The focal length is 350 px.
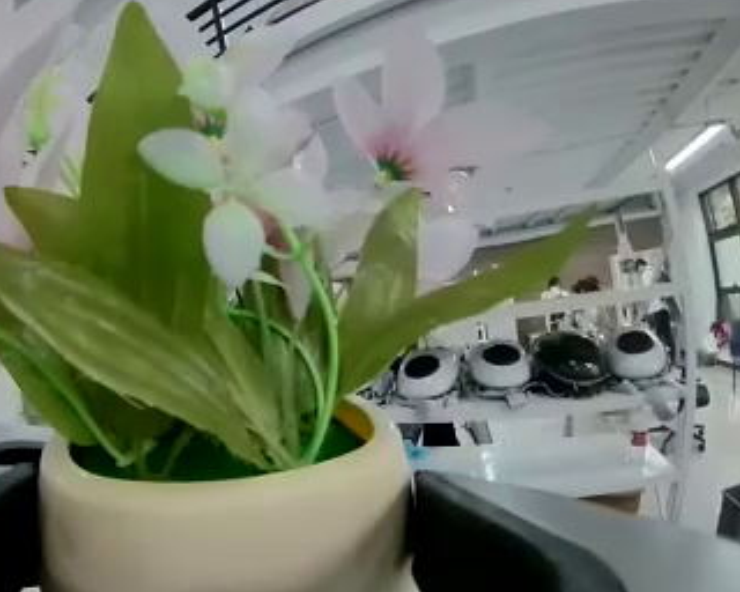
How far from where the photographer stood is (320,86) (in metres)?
1.631

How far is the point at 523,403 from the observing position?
59.46 inches

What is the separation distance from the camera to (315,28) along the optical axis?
153.0 centimetres

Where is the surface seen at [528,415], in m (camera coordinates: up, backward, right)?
(-0.482, -1.501, 0.684)

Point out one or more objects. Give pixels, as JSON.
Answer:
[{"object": "cream flower pot", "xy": [227, 551]}]

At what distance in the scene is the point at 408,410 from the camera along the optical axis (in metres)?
1.690

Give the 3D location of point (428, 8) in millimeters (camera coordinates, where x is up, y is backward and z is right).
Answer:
(1347, -1493, 391)

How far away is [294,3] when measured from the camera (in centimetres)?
188.3

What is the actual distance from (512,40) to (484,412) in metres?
1.696

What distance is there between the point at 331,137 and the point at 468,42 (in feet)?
4.191

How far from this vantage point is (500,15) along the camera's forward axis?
4.700ft

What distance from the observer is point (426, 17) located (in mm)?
1502

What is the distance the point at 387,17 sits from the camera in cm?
153.6
